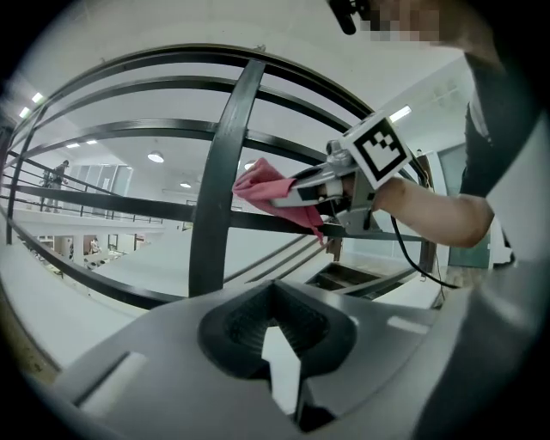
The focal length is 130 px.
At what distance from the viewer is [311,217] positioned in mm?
203

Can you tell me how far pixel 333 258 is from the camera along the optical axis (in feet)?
6.06

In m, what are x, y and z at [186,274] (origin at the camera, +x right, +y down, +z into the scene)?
(-1.038, 0.666, 1.311)

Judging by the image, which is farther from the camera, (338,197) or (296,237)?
(296,237)

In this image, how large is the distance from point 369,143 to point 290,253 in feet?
5.44

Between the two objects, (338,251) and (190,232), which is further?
(338,251)

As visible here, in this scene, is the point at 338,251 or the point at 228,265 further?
the point at 338,251

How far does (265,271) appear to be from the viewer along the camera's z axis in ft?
5.13

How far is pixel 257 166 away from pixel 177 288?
1823 millimetres

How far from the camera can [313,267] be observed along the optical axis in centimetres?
173.8

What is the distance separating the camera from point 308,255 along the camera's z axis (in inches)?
68.54

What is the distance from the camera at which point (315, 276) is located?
171.4 cm

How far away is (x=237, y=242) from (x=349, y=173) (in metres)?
1.50

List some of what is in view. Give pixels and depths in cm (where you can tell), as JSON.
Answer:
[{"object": "post", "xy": [219, 188]}, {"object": "cloth", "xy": [261, 188], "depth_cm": 18.4}]

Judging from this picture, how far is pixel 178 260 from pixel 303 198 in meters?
1.70

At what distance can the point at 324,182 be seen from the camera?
156mm

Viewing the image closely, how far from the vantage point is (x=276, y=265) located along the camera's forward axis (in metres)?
1.59

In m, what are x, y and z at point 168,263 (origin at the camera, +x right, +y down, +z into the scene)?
(-1.246, 0.534, 1.265)
